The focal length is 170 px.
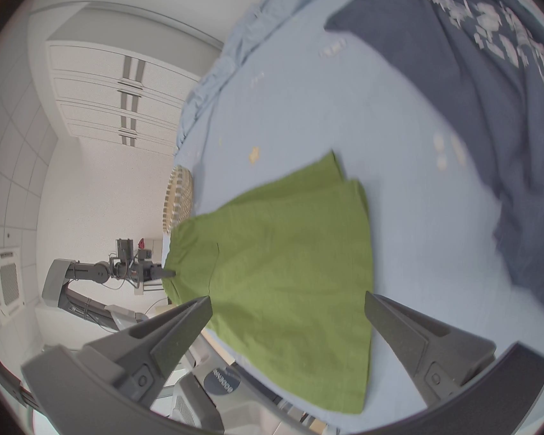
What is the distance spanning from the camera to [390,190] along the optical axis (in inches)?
5.13

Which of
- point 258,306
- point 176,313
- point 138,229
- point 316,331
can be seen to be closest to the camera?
point 176,313

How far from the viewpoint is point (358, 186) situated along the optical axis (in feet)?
0.477

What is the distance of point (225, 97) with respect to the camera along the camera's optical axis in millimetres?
517

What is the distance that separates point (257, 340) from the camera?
7.79 inches

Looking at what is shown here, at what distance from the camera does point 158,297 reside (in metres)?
2.959

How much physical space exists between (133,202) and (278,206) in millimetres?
3126

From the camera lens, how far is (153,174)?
2.273m

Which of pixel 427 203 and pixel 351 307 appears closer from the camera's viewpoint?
pixel 427 203

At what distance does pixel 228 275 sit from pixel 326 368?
8.32 inches

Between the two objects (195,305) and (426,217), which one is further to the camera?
(426,217)

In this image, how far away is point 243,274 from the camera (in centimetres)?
25.9

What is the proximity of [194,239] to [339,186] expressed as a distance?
399mm

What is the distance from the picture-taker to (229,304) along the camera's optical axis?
0.896 ft

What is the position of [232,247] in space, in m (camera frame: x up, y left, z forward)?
(-0.055, 0.073, 0.302)

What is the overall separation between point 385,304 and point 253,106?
16.65 inches

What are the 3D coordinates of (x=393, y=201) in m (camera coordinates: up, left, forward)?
(0.015, -0.110, 0.128)

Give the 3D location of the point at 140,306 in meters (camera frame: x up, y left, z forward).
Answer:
(-1.810, 2.750, 2.664)

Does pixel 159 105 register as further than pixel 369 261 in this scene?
Yes

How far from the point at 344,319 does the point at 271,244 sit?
13.2 cm

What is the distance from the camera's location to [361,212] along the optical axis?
0.142m

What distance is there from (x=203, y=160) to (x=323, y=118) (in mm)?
480

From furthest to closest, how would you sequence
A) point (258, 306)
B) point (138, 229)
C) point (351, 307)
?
1. point (138, 229)
2. point (258, 306)
3. point (351, 307)
